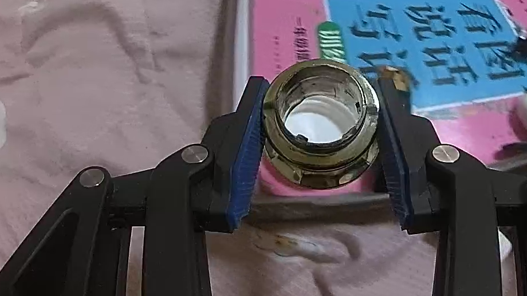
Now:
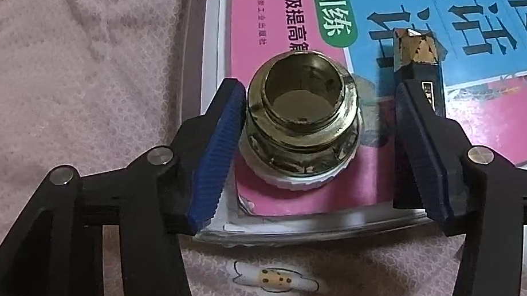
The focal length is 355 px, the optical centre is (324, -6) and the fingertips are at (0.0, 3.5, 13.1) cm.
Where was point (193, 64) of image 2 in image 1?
[227, 89]
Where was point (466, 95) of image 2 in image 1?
[432, 116]
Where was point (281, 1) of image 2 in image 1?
[292, 42]
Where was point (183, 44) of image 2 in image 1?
[218, 74]
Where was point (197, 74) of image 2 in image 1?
[229, 96]
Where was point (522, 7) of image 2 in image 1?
[486, 48]
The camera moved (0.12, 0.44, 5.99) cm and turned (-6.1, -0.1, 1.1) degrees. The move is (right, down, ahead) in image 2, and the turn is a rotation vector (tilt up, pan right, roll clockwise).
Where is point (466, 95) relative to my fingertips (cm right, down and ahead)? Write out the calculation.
In image 1: (432, 116)
Lens distortion: large, but it mostly cancels out here
Without the rotation = (432, 116) rotated by (6.1, 0.1, -1.1) degrees = (431, 73)
Disparity in x = 431 - 466 = -35 px
Pixels from centre = 431 - 324 = 107 px
Depth = (focal length × move right - pixels from centre × move ahead) / disparity = (355 × 0.12 - 107 × 5.99) / (-35) = (42.6 - 640.93) / (-35) = -598.33 / (-35) = 17.1 cm
Right of the camera ≈ 7.5 cm
Down from the camera ≈ 5.3 cm
Offset = (right, down, depth) - fingertips = (7.5, 5.3, 17.1) - (0.0, 3.5, 13.1) = (7.5, 1.8, 4.0) cm
Between the fingers? no
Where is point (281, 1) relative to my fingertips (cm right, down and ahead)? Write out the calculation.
In image 1: (292, 42)
Lens distortion: small
Without the rotation = (292, 42) rotated by (6.1, 0.1, -1.1) degrees = (293, 5)
Disparity in x = 293 - 281 = 12 px
Pixels from centre = 293 - 324 = -31 px
Depth = (focal length × move right - pixels from centre × move ahead) / disparity = (355 × 0.12 - (-31) × 5.99) / 12 = (42.6 - (-185.69)) / 12 = 228.29 / 12 = 19.0 cm
Right of the camera = (x - centre x) × depth / focal length = (281 - 324) × 19.0 / 355 = -2.3 cm
Down from the camera = (y - centre y) × depth / focal length = (1 - (-6)) × 19.0 / 355 = 0.4 cm
Offset = (right, down, depth) - fingertips = (-2.3, 0.4, 19.0) - (0.0, 3.5, 13.1) = (-2.3, -3.1, 5.9) cm
Between the fingers? no
